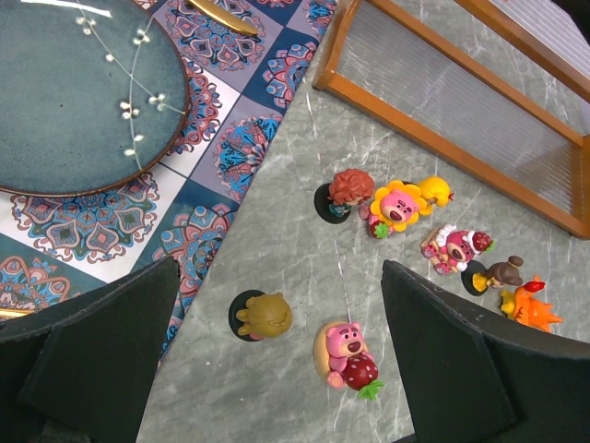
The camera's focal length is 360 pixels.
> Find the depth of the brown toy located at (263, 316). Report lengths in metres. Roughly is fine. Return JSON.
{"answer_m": 0.29}
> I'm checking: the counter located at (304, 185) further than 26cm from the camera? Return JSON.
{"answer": true}
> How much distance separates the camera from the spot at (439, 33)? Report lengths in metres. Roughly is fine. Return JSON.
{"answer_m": 0.56}
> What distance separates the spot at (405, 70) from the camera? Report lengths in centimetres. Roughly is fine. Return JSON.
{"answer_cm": 50}
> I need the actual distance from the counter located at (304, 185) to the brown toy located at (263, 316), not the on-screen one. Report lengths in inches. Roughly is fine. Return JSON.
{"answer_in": 6}
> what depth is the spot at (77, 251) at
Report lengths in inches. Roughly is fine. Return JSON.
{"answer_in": 11}
